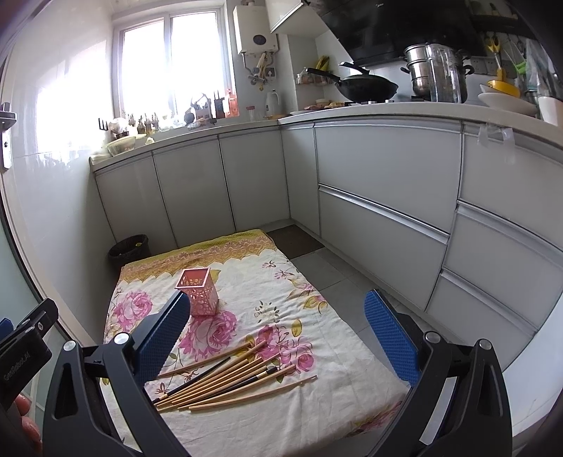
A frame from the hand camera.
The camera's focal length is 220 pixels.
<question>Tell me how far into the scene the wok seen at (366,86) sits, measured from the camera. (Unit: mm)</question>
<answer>777 millimeters.</answer>
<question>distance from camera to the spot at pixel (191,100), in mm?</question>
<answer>1487 millimeters.</answer>
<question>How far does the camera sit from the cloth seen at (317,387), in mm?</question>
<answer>299 millimeters.</answer>
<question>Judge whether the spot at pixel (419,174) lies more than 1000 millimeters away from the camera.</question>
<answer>No.</answer>
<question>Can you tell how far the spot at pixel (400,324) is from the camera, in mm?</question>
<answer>75 millimeters.</answer>
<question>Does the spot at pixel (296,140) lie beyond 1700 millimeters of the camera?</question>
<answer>No.</answer>
